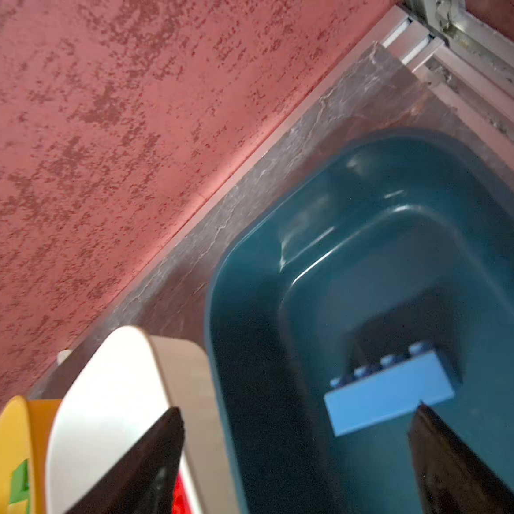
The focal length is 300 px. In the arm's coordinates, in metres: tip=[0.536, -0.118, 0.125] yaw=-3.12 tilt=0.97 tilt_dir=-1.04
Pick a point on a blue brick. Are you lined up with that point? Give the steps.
Blue brick: at (389, 393)
Spot straight below the gripper: (370, 404)
Error right in the image ≈ 0.010 m
Error up in the image ≈ 0.005 m
Image right, in the arm's axes = (cos(yaw), sin(yaw)) = (cos(-3.12), sin(-3.12)) = (-1.000, -0.022)
Image up, in the arm's axes = (-sin(yaw), cos(yaw)) = (0.022, -1.000)
Move = error right · image right + error up · image up = 0.010 · (-1.000, -0.022) + 0.005 · (0.022, -1.000) = (-0.010, -0.005) m
Target = tip + move = (0.536, -0.118) + (-0.010, -0.005) = (0.526, -0.123) m
Length of the move = √((-0.010)² + (-0.005)²) = 0.011 m
Lined up (within 0.02 m)? 0.011 < 0.02, so yes
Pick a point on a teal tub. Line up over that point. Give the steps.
Teal tub: at (250, 321)
Spot straight below the gripper: (370, 404)
Error right in the image ≈ -0.080 m
Error up in the image ≈ 0.045 m
Image right, in the arm's axes = (cos(yaw), sin(yaw)) = (cos(-3.12), sin(-3.12)) = (-1.000, -0.022)
Image up, in the arm's axes = (-sin(yaw), cos(yaw)) = (0.022, -1.000)
Move = error right · image right + error up · image up = -0.080 · (-1.000, -0.022) + 0.045 · (0.022, -1.000) = (0.081, -0.043) m
Target = tip + move = (0.536, -0.118) + (0.081, -0.043) = (0.617, -0.161) m
Length of the move = √(0.081² + (-0.043)²) = 0.092 m
Lined up before moving (within 0.02 m)? 0.092 ≥ 0.02, so no
